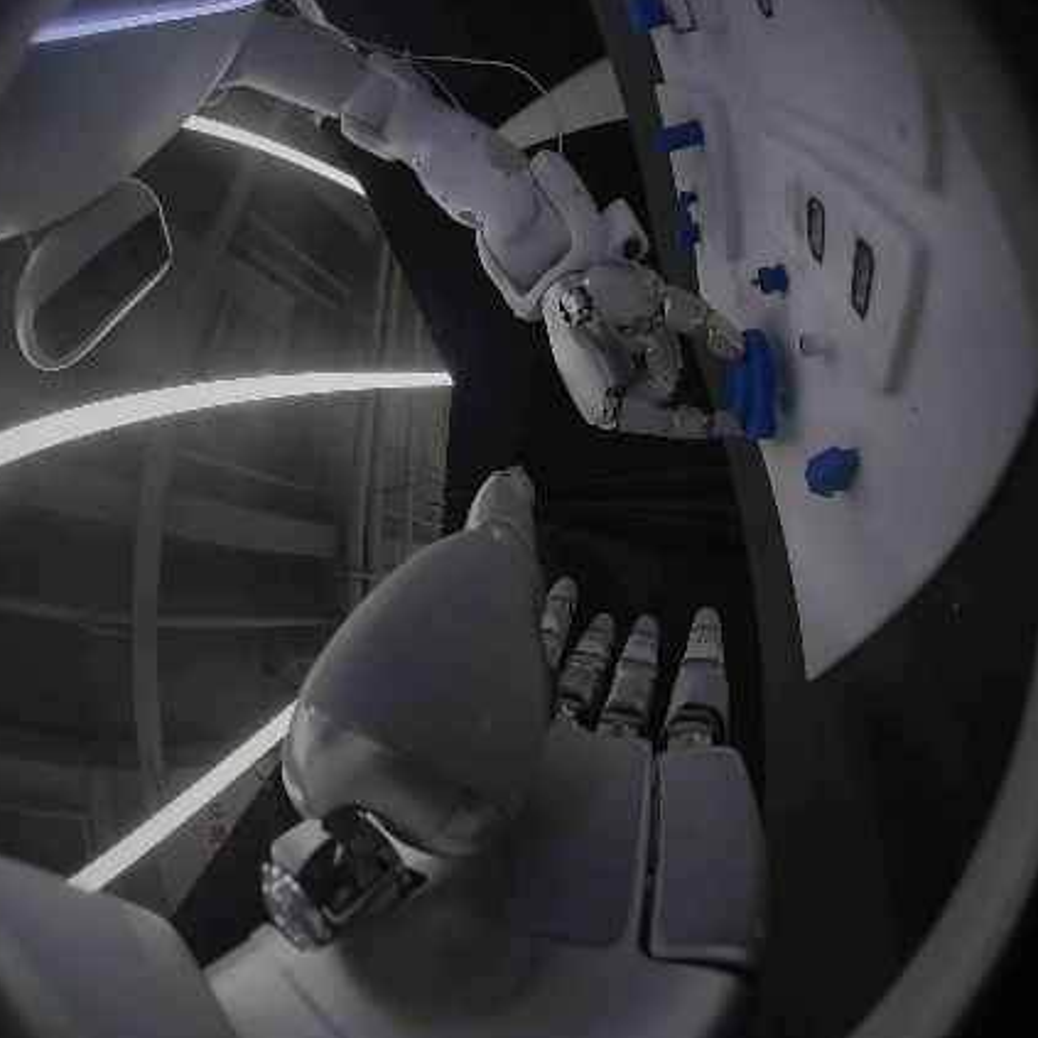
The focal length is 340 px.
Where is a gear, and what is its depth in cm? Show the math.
Pixel: (754, 386)
Endpoints: (752, 330), (752, 440)
Size in pixels = 440 - 330 = 110 px
Actual size ≈ 6.4 cm
Depth = focal length × actual size / size in pixels = 340 × 6.4 / 110 = 19.8 cm
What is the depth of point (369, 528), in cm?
215.4
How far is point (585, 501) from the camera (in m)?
1.100
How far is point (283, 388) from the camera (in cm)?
143.0
